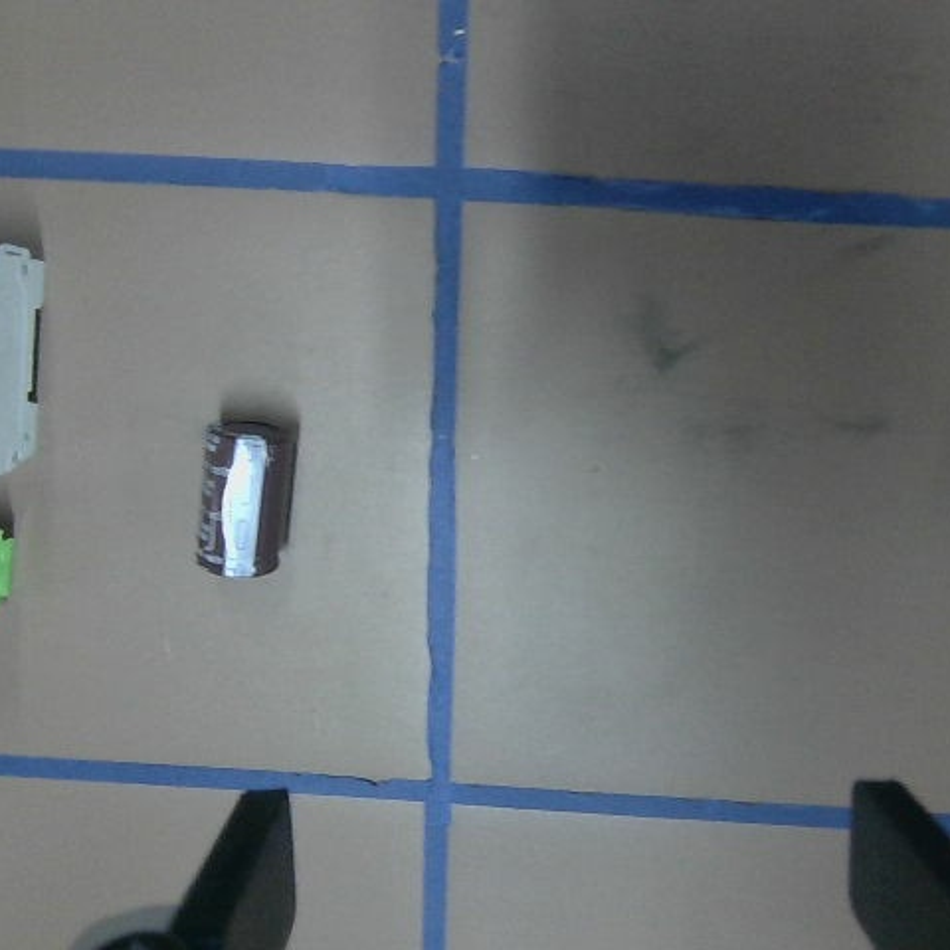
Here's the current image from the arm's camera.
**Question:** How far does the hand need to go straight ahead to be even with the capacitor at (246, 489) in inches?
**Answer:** 6.3

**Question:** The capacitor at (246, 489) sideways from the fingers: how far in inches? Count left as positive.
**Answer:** 3.8

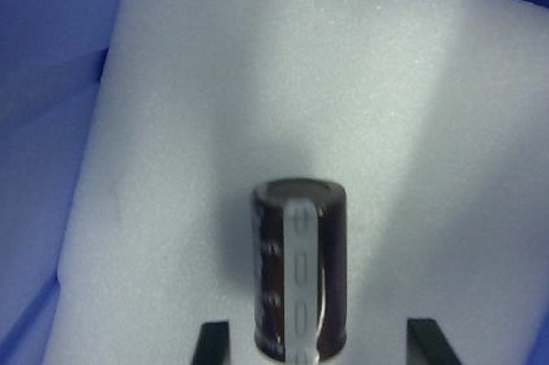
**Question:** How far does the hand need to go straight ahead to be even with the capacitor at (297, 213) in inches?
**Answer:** 1.2

